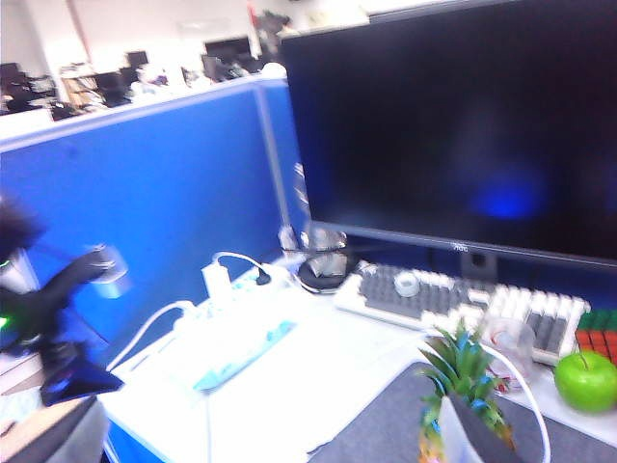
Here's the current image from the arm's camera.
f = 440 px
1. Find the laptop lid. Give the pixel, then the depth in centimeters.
This photo doesn't show any laptop lid.
2. What is the depth separation between the green apple @ 586,378 and the point at 98,89, the farther of the two?
Looks like 456.0 centimeters.
3. In terms of distance from the camera, does the point at 281,288 exceed the pineapple?
yep
